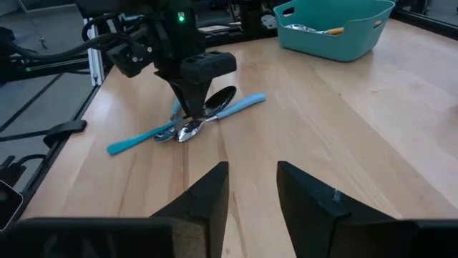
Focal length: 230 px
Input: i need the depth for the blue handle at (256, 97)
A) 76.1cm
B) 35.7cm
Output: B) 35.7cm
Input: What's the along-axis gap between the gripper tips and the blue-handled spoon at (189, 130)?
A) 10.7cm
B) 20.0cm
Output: B) 20.0cm
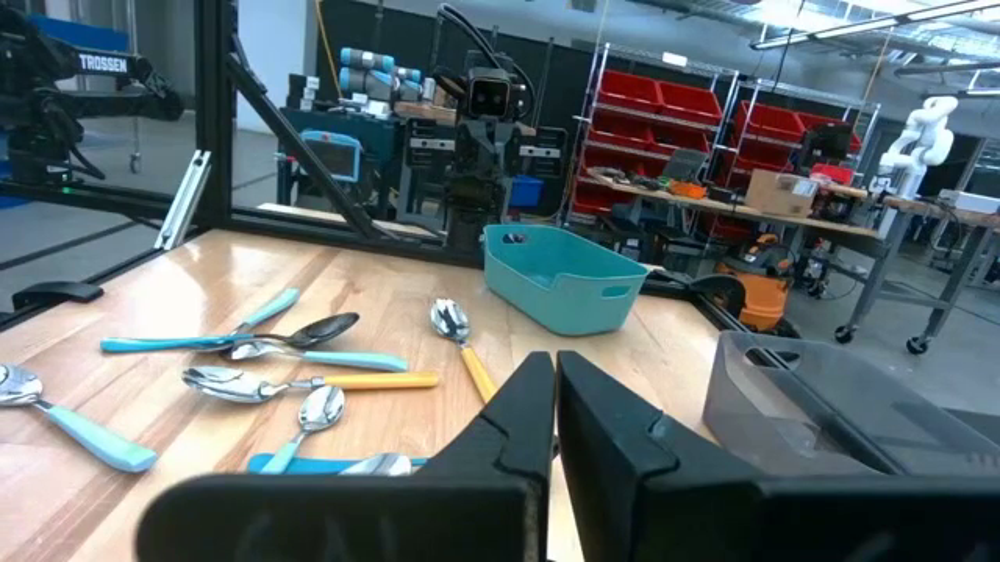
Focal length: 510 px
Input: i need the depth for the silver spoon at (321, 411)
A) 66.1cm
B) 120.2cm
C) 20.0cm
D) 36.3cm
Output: D) 36.3cm
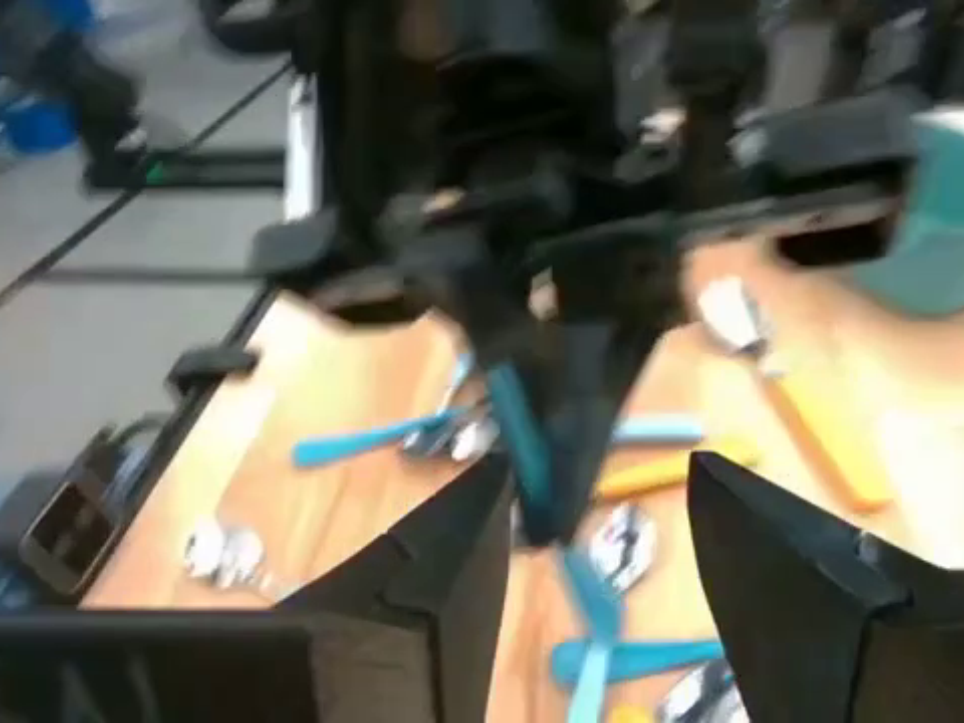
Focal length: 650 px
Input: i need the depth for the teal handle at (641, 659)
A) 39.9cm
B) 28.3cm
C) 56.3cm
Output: B) 28.3cm
